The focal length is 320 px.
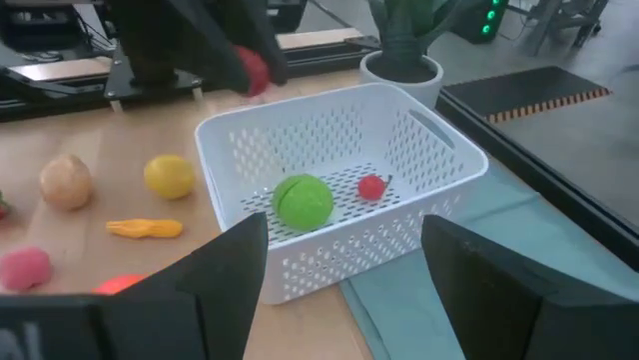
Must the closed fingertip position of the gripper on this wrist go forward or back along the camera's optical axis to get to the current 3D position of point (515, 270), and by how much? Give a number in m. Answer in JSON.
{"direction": "back", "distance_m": 0.041}

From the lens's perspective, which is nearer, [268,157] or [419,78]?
[268,157]

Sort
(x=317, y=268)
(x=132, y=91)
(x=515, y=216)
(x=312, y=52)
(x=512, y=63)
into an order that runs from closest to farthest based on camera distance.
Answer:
(x=317, y=268) → (x=515, y=216) → (x=132, y=91) → (x=312, y=52) → (x=512, y=63)

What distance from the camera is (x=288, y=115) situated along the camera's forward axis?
0.303 meters

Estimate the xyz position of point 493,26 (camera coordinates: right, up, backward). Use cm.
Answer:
(154.7, 132.5, -284.9)

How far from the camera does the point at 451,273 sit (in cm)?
8.9

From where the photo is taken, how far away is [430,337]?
8.80 inches

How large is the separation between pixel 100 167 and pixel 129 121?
0.305ft

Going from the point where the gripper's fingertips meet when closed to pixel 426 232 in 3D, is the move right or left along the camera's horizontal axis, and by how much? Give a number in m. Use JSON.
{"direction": "right", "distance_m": 0.024}

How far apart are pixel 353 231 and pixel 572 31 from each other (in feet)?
12.788

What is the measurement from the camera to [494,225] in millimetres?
298

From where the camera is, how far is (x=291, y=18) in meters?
0.262

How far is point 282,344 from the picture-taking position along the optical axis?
0.222 meters

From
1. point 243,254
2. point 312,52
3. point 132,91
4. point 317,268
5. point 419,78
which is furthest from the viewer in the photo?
point 312,52

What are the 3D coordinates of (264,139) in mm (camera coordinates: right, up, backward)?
(-51, 35, -305)

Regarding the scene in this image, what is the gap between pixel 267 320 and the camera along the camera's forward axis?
0.234m

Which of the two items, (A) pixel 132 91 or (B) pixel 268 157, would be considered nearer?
(B) pixel 268 157

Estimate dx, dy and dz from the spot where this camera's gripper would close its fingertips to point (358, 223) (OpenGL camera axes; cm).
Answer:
(1.4, -1.0, -8.7)

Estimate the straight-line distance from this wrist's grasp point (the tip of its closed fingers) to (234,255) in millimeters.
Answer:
46

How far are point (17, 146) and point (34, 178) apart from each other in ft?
0.259

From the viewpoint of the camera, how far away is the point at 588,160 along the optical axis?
1.736 m

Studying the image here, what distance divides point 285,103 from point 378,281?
17.2cm

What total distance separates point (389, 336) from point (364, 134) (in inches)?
7.89

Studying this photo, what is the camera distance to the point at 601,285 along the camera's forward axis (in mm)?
254

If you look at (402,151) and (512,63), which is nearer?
(402,151)

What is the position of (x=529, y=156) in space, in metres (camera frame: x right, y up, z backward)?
(0.227, 0.022, -0.347)

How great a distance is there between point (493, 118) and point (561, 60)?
1312 millimetres
